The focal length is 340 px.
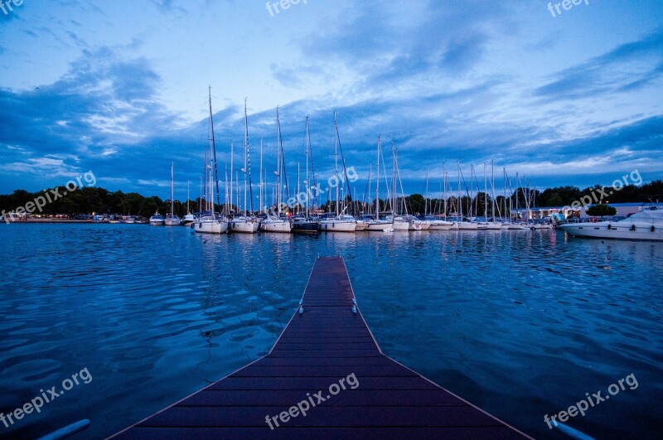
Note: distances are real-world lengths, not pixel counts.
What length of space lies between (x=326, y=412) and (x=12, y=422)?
5.10m

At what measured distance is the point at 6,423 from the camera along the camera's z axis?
528 cm

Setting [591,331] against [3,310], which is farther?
[3,310]

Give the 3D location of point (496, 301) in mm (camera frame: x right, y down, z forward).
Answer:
(6308, 3114, 12898)

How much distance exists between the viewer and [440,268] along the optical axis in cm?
2061

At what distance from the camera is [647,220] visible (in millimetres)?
41531

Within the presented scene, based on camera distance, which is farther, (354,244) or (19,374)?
(354,244)

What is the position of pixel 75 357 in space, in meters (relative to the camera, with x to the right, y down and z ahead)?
(-5.85, 3.15, 7.70)

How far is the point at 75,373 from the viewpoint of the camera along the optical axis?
6953mm

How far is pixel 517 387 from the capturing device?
650 cm

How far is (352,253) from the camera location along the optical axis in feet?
94.3

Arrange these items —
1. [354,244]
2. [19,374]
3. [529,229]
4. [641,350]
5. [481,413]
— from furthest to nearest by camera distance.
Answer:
1. [529,229]
2. [354,244]
3. [641,350]
4. [19,374]
5. [481,413]

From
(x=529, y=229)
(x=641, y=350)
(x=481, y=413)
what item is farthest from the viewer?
(x=529, y=229)

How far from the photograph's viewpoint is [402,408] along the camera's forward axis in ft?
14.7

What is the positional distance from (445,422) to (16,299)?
52.3 ft

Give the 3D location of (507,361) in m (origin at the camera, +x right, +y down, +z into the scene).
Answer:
(3.99, 3.21, 7.62)

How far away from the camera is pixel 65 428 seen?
378 cm

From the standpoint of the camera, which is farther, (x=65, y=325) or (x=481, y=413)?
(x=65, y=325)

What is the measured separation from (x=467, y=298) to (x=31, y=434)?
1286 centimetres

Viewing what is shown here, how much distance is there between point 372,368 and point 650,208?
184 feet

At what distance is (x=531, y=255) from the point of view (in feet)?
92.7

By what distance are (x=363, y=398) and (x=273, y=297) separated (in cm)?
912

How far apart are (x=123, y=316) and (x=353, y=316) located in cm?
748
